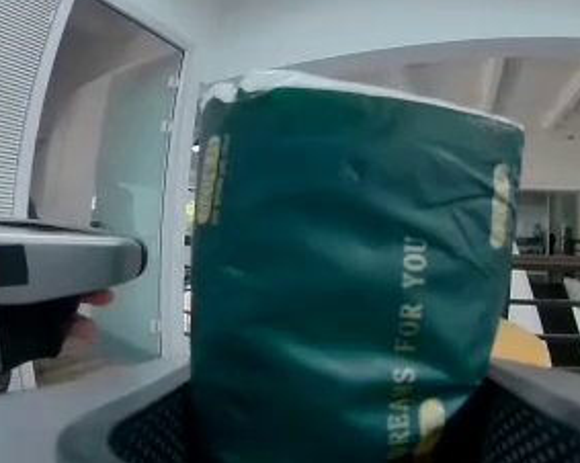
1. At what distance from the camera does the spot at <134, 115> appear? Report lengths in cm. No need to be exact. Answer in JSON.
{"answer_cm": 198}
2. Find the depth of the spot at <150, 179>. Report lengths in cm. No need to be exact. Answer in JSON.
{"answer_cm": 201}
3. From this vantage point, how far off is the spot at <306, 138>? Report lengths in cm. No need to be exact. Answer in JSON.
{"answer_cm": 7}
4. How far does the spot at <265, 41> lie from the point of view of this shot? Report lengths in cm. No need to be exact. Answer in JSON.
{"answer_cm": 185}
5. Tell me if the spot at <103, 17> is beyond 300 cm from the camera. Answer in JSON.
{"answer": false}
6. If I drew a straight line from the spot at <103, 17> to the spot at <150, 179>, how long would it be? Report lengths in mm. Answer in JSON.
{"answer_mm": 1050}
